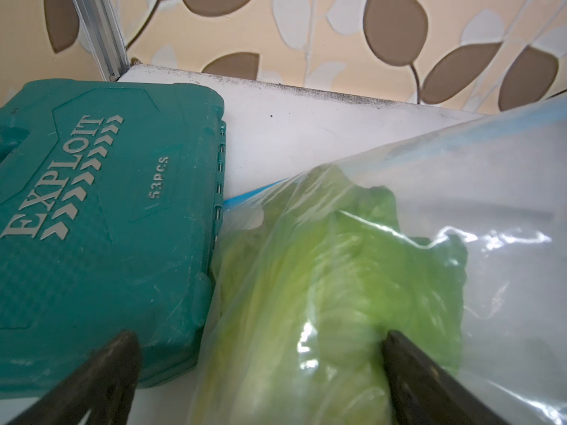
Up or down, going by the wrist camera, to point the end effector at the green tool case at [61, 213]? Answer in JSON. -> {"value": "up"}
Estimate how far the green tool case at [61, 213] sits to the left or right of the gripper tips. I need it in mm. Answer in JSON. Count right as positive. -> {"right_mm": -122}
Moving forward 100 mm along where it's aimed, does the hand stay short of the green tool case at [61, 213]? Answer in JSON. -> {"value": false}
